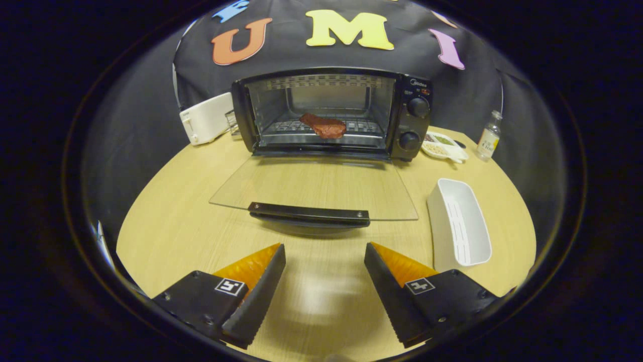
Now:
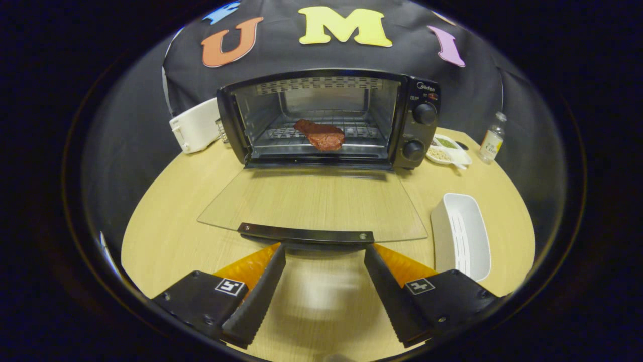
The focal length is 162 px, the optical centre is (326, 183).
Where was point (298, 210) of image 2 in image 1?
[301, 192]
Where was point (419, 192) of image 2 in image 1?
[415, 180]
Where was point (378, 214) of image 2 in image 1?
[375, 198]
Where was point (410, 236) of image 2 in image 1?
[404, 216]
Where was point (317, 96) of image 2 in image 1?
[321, 94]
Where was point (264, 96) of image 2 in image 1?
[273, 92]
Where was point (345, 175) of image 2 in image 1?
[346, 164]
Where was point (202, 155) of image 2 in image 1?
[209, 147]
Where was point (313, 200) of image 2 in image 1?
[315, 184]
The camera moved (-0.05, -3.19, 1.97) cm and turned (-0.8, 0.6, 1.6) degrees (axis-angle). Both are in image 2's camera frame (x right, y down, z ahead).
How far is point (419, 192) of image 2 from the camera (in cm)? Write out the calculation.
Match in image 1: (415, 180)
Lens distortion: too large to triangulate
Depth by eye ≈ 25.3 cm
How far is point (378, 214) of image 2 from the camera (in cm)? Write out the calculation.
Match in image 1: (375, 198)
Lens distortion: too large to triangulate
Depth by eye ≈ 22.1 cm
